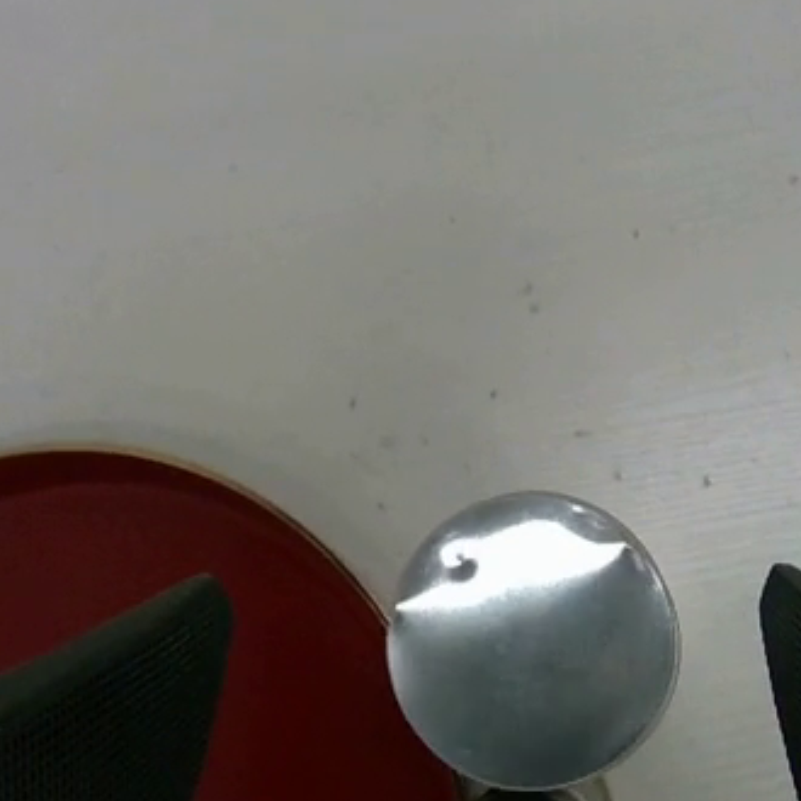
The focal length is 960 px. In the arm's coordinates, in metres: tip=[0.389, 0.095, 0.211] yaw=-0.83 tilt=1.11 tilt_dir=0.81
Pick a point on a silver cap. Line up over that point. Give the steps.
Silver cap: pixel (532, 634)
Spot straight below the gripper: (526, 612)
Error right in the picture ≈ 0.001 m
Error up in the picture ≈ -0.004 m
Picture right, in the arm's axes = (cos(yaw), sin(yaw)) = (cos(-0.83), sin(-0.83)) = (0.675, -0.738)
Picture up, in the arm's axes = (-sin(yaw), cos(yaw)) = (0.738, 0.675)
Move = error right × picture right + error up × picture up = 0.001 × (0.675, -0.738) + (-0.004) × (0.738, 0.675) = (-0.002, -0.003) m
Target = tip + move = (0.389, 0.095) + (-0.002, -0.003) = (0.387, 0.092) m
Length of the move = √((-0.002)² + (-0.003)²) = 0.004 m
Lined up before moving (within 0.02 m)? 0.004 < 0.02, so yes
